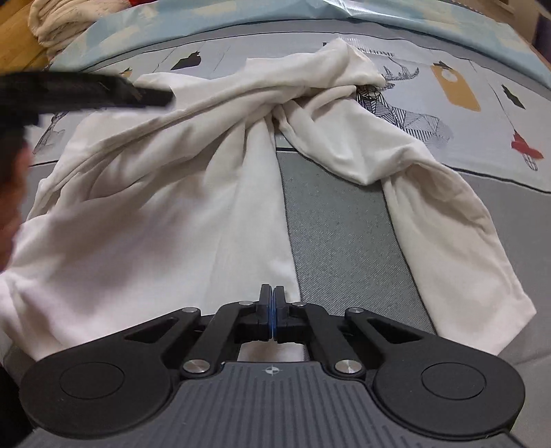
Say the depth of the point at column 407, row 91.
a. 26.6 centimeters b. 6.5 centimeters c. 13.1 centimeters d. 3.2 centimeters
a
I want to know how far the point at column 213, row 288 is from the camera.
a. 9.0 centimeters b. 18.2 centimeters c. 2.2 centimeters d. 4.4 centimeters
b
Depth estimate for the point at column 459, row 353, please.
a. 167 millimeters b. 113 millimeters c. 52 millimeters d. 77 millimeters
c
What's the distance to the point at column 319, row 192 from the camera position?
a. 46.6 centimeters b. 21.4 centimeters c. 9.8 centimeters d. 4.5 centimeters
b
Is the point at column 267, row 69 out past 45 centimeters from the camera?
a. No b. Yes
a
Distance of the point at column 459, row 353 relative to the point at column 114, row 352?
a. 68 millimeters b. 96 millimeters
b
